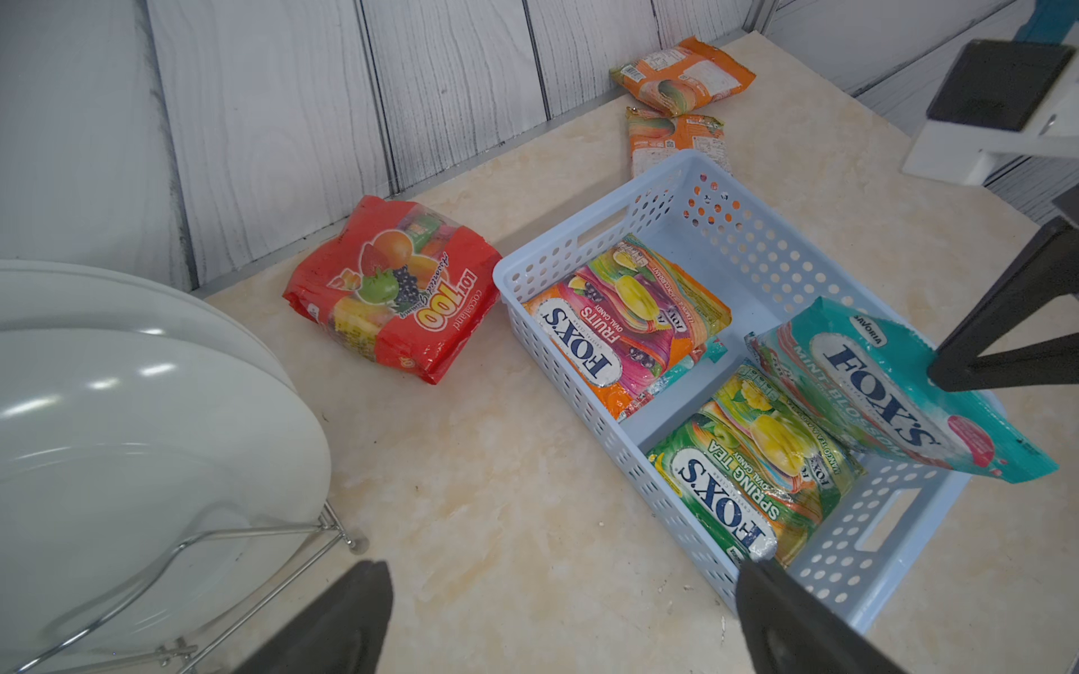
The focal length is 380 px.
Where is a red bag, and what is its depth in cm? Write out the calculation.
Pixel: (395, 286)
Edge pixels: (337, 237), (472, 332)
Size in pixels = sqrt((472 - 337)^2 + (332 - 237)^2) = 165 px
Real size: about 15.1 cm
Distance from the camera = focal length * real size / size in pixels = 380 * 15.1 / 165 = 34.8 cm
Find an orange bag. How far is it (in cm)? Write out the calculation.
Pixel: (661, 134)
Edge pixels: (630, 142), (724, 137)
Size in pixels = sqrt((724 - 630)^2 + (142 - 137)^2) = 94 px
Real size: about 12.1 cm
Distance from the camera = focal length * real size / size in pixels = 380 * 12.1 / 94 = 48.9 cm
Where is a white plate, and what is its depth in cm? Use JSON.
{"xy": [159, 443], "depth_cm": 17.1}
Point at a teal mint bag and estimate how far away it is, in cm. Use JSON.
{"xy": [848, 363], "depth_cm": 23.5}
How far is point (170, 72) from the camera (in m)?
0.282
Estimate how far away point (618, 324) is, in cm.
32.3
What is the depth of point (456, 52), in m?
0.393
